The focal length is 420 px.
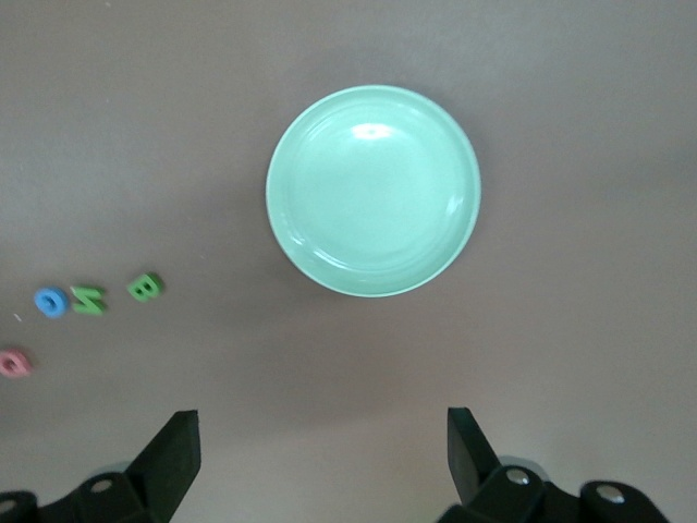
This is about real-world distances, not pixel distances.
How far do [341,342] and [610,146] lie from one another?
1.089 ft

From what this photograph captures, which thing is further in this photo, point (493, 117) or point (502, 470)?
point (493, 117)

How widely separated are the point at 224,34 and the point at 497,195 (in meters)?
0.294

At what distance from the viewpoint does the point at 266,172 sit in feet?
1.357

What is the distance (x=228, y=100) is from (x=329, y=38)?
10.9cm

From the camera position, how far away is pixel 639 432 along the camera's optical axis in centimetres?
49.3

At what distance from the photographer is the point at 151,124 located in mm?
403

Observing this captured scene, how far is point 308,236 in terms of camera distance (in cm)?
42.4

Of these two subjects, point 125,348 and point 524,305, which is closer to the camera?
point 524,305

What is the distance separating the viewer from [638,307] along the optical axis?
44.3cm

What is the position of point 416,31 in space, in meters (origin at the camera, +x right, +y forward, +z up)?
(0.058, 0.369, 0.204)

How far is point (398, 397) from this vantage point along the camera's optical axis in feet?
1.613

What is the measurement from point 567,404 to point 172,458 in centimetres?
48.3

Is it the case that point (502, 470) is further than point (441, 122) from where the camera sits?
No

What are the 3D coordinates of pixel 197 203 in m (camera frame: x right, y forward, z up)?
(-0.155, 0.427, 0.061)

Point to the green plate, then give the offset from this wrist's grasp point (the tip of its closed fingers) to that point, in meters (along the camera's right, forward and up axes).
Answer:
(373, 190), offset (0.032, 0.249, 0.131)

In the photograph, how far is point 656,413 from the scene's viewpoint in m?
0.484

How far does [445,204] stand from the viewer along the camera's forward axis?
41.2cm
